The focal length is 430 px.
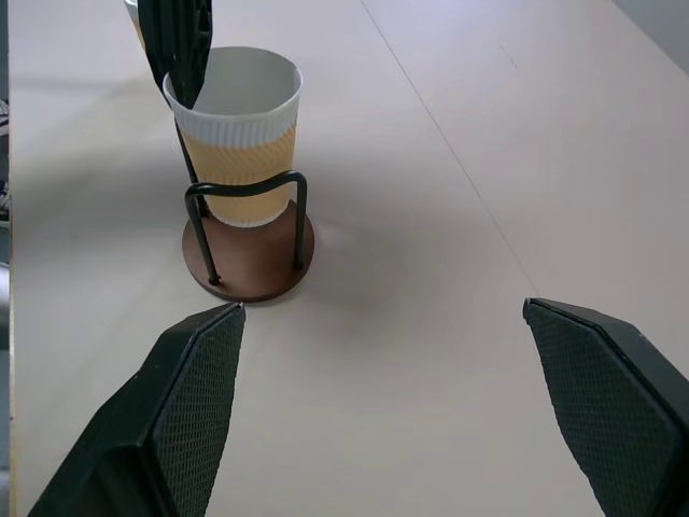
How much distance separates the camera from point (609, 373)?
0.234 ft

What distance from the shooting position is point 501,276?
1.188ft

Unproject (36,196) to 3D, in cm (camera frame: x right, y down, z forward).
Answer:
(-24.0, -4.8, 33.3)

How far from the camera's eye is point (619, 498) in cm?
6.9

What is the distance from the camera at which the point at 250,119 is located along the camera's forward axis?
0.216 meters

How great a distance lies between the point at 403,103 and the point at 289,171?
24.3 cm

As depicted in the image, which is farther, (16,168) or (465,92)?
(465,92)

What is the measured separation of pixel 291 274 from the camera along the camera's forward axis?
0.322m

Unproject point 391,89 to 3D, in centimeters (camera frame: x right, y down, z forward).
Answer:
(5.7, -18.2, 46.1)

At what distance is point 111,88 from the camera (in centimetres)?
39.9

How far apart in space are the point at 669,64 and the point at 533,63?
8.52 inches

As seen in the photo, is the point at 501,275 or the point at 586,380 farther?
the point at 501,275

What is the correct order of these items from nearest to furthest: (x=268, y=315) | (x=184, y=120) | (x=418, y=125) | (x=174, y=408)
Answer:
1. (x=174, y=408)
2. (x=184, y=120)
3. (x=268, y=315)
4. (x=418, y=125)

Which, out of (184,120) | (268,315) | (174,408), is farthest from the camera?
(268,315)

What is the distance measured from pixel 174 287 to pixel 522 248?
0.971 feet

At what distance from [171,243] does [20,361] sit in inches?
4.84

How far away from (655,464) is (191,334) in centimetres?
7.7

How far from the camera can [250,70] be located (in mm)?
261

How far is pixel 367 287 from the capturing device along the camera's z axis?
33.3 centimetres

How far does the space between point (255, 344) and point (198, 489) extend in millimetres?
231

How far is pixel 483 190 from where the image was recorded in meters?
0.409

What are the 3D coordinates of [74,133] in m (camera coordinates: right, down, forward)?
(-0.231, -0.109, 0.368)

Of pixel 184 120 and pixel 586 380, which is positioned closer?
pixel 586 380
